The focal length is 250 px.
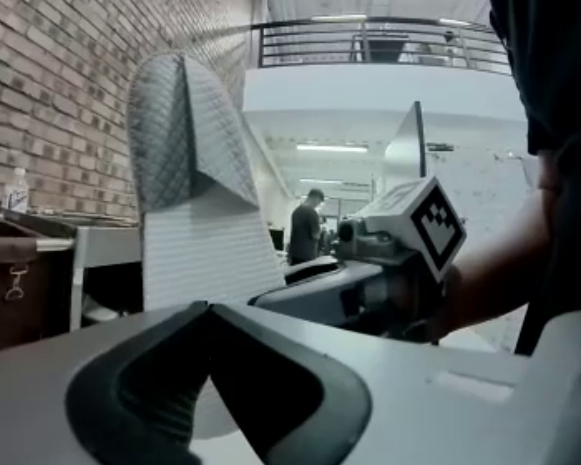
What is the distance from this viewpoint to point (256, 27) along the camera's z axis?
2.947 meters

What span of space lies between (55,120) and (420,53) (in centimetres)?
418.6

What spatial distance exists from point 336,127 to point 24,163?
359.7 cm

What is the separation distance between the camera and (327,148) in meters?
4.302

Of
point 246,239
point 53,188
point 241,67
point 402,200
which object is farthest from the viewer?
point 241,67

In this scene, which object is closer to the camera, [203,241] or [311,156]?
[203,241]

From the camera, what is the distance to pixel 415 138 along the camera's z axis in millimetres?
1341

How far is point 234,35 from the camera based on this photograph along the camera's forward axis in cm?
229.4

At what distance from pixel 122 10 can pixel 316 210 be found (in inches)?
115.35

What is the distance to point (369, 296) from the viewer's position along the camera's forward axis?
19.8 centimetres

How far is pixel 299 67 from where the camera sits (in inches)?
112.47

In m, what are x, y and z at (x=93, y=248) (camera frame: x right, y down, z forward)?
(-0.361, 0.045, 0.379)

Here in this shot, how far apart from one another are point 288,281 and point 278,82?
10.679ft

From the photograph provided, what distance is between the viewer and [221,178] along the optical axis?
17.3cm

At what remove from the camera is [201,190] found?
6.66 inches

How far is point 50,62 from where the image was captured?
1.515ft

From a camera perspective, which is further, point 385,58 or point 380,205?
point 385,58

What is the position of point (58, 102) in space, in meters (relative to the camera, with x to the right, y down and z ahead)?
(-0.790, -0.444, 0.548)

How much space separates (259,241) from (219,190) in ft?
0.167

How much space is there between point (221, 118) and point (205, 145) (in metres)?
0.039

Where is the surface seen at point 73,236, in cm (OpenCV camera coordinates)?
(-37.5, 2.4, 33.9)

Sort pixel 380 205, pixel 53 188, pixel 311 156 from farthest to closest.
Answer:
1. pixel 311 156
2. pixel 53 188
3. pixel 380 205

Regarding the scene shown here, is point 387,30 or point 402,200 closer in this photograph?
point 402,200
